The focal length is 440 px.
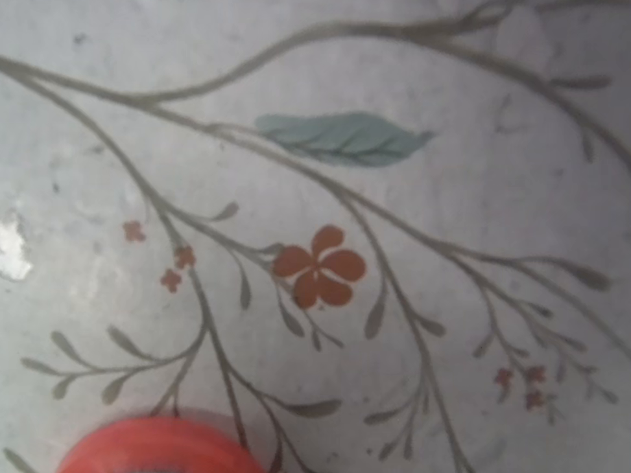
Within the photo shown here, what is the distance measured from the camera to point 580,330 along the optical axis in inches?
3.68

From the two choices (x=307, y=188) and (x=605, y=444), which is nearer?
(x=307, y=188)

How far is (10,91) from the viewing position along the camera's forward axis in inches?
2.66

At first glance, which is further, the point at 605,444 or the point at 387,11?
the point at 605,444

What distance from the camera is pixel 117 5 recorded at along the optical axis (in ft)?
0.222

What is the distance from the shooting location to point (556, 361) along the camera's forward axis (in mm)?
95

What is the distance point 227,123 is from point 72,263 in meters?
0.038

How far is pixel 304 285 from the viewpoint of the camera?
8.3 centimetres

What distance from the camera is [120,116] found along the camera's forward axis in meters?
0.071

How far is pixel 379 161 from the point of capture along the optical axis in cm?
8.0

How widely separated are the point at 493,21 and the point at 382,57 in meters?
0.018

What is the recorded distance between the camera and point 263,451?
0.090 m

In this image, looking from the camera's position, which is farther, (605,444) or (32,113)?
(605,444)

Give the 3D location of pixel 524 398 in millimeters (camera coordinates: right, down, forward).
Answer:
(42, 32, 96)

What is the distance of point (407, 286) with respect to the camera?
0.283 ft

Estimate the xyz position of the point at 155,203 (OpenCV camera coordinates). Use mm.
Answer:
(-29, -6, 75)

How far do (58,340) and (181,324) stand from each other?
0.025 metres

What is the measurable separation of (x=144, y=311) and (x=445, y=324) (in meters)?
0.059

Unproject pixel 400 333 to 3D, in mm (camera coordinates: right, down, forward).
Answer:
(16, 18, 88)

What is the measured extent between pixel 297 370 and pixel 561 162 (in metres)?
0.059
